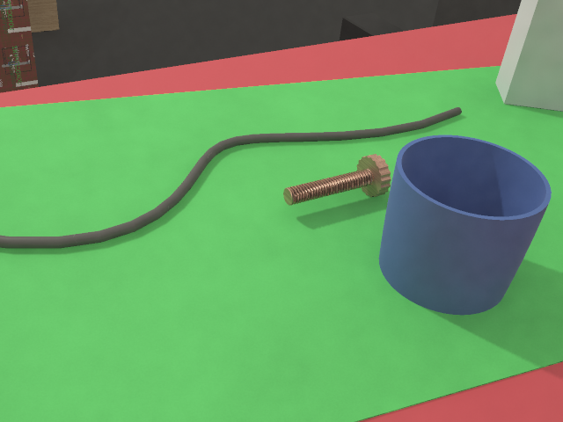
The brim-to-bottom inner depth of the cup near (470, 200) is 5.1 cm.
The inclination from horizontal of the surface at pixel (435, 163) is 88°.
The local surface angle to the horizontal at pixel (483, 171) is 88°.
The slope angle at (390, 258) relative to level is 86°.
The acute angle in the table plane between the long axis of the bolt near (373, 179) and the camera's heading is 56°.
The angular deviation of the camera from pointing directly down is 54°.
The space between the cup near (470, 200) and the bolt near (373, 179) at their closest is 2.5 cm.
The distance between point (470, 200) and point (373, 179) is 5.6 cm.
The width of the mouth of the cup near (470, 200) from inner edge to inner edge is 6.5 cm.
